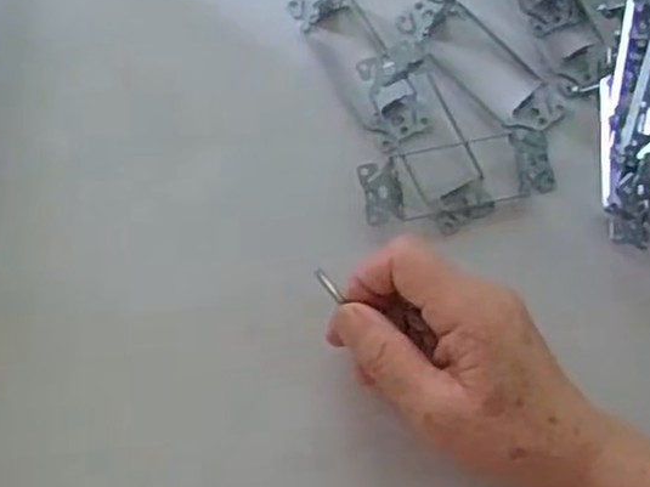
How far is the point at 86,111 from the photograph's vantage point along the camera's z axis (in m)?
0.454

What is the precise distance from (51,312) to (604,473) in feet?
0.955

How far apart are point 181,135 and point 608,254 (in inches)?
9.48

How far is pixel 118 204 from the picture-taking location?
458 mm

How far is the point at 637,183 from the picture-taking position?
0.413 m

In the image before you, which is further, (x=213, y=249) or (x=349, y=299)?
(x=213, y=249)

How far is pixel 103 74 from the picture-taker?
0.457 meters

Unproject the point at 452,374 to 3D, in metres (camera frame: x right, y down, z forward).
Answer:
(0.057, 0.058, 0.365)

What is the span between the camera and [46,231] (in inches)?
17.67

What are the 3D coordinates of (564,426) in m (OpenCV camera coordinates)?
(0.105, 0.080, 0.359)

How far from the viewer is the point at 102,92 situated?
0.457 metres

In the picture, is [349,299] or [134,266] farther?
[134,266]

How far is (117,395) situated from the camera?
44.7 cm

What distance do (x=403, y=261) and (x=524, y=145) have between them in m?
0.123

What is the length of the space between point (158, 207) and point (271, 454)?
0.149 m

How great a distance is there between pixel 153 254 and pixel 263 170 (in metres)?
0.077

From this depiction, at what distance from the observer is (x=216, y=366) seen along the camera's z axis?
453 mm

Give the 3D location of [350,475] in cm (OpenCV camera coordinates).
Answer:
(1.3, 12.0, 43.0)

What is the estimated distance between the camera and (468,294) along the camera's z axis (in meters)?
0.360

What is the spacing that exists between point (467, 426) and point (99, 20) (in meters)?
0.297
